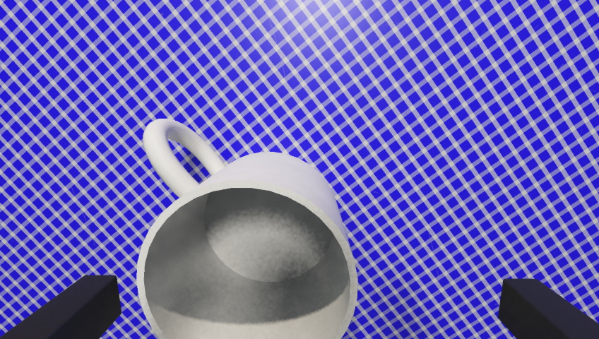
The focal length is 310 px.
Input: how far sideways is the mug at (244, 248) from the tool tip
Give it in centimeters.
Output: Left: 4.1cm.
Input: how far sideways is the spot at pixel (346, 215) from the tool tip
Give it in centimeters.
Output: Right: 2.6cm.
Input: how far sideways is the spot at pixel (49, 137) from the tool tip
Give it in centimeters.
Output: Left: 16.4cm.
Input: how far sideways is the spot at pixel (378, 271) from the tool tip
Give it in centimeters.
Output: Right: 4.9cm.
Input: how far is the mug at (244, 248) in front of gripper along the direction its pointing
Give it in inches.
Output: 4.6in.
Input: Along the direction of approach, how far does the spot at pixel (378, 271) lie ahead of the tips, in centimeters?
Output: 12.1cm.
